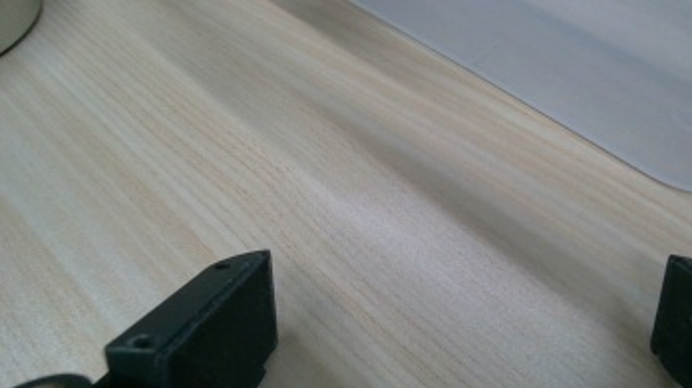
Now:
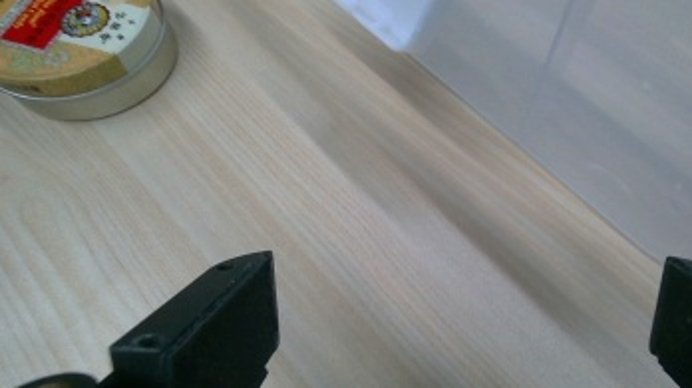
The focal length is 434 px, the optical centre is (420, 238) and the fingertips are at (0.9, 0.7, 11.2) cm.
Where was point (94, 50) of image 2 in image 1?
out of view
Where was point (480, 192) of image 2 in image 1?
[424, 127]
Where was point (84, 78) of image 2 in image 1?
out of view
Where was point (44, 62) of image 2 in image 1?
out of view
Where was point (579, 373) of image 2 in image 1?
[588, 350]
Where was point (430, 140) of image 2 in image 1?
[357, 76]
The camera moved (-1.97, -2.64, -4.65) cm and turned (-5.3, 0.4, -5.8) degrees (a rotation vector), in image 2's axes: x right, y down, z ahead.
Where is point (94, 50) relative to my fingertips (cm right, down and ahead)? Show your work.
Match in image 1: out of view, so can't triangulate
Depth by eye ≈ 16.1 cm
Right of the camera = (x - centre x) · depth / focal length = (94 - 420) · 16.1 / 434 = -12.1 cm
Down from the camera = (y - centre y) · depth / focal length = (50 - 238) · 16.1 / 434 = -7.0 cm
From the fingertips = (right, down, depth) - fingertips = (-12.1, -7.0, 16.1) - (0.9, 0.7, 11.2) = (-13.0, -7.7, 4.9) cm
Between the fingers? no
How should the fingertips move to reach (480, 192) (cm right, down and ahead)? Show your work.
Match in image 1: (424, 127)
Lens distortion: small
Corrected for the turn = (424, 127) rotated by (5.3, -0.4, 5.8) degrees = (435, 84)
Parallax in y = 84 - 192 = -108 px
Pixels from centre = 84 - 238 = -154 px
Depth = (focal length · move down - pixels from centre · move ahead) / parallax = (434 · (-2.64) - (-154) · (-4.65)) / (-108) = (-1145.76 - 716.1) / (-108) = -1861.86 / (-108) = 17.2 cm
Right of the camera = (x - centre x) · depth / focal length = (480 - 420) · 17.2 / 434 = 2.4 cm
Down from the camera = (y - centre y) · depth / focal length = (192 - 238) · 17.2 / 434 = -1.8 cm
From the fingertips = (right, down, depth) - fingertips = (2.4, -1.8, 17.2) - (0.9, 0.7, 11.2) = (1.5, -2.5, 6.0) cm
Between the fingers? no
